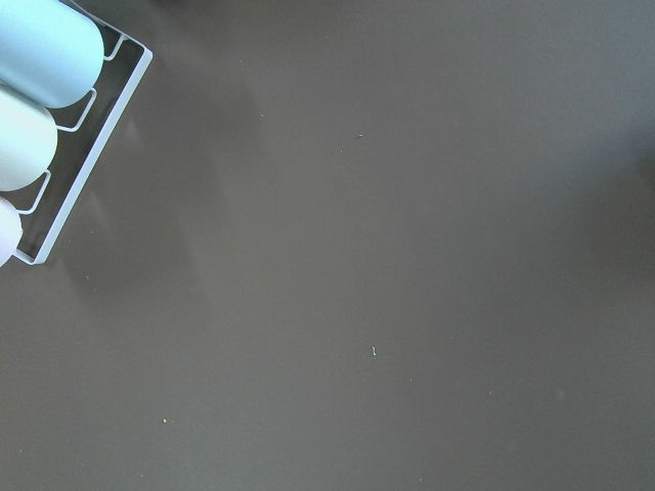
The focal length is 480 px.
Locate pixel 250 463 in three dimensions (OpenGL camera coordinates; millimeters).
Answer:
(-73, -202, -445)

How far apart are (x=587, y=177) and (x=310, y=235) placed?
24.6 centimetres

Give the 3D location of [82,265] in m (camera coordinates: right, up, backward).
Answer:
(-0.233, -0.016, -0.451)

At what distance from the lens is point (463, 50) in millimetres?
415

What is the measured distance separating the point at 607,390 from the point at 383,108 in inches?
12.45

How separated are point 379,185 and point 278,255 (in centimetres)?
11.0

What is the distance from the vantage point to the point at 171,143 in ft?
1.441

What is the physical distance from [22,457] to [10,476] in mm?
23

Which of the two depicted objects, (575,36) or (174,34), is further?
(174,34)

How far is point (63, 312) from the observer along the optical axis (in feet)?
1.490

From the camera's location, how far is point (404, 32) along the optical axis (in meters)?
0.418

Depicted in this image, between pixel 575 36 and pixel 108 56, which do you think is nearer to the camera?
pixel 575 36

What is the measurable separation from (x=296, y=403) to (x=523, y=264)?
0.240 meters

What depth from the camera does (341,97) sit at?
0.425 m

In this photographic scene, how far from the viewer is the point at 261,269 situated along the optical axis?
43.7cm

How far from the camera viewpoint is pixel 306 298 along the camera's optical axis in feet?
1.425

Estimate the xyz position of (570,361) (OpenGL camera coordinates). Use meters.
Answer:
(0.213, -0.100, -0.417)

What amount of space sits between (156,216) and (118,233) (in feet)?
0.133

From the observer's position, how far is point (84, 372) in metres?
0.455

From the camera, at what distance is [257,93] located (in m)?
0.431
